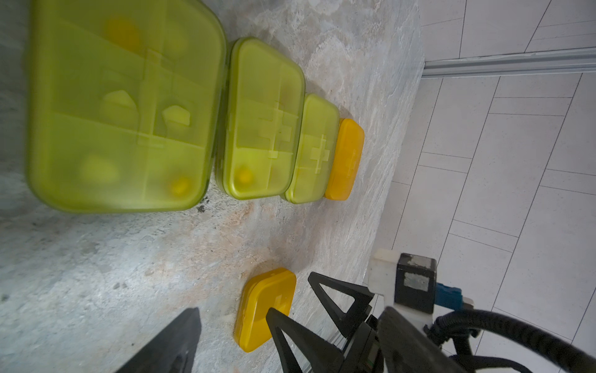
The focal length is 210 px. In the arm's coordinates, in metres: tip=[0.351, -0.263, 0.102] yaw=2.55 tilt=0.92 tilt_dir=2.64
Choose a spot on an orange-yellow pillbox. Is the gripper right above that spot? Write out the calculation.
Orange-yellow pillbox: pixel (350, 137)
Going straight down, the gripper lands at: (191, 244)
Offset right in the image ≈ 0.198 m
Offset up in the image ≈ 0.046 m
Image right, in the arm's axes = (cos(yaw), sin(yaw)) = (cos(2.55), sin(2.55)) = (-0.830, 0.558)
Image up, in the arm's axes = (-sin(yaw), cos(yaw)) = (-0.558, -0.830)
Move = offset right × image right + offset up × image up = 0.198 × (-0.830, 0.558) + 0.046 × (-0.558, -0.830) = (-0.190, 0.072) m
Target = tip + move = (0.351, -0.263) + (-0.190, 0.072) = (0.161, -0.191) m
Length of the move = √((-0.190)² + 0.072²) = 0.203 m
Lined up (within 0.02 m)? 0.203 ≥ 0.02, so no
